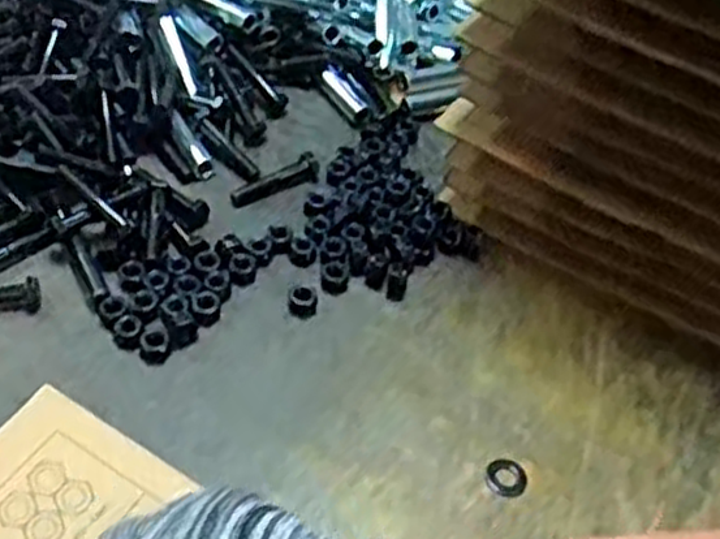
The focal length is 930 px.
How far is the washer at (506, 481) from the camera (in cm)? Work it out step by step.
Edges: (485, 478), (527, 478)
Real size ≈ 2.0 cm
Size in the image = 527 − 485 = 42 px
Depth = focal length × real size / size in the image = 930 × 2.0 / 42 = 44.3 cm
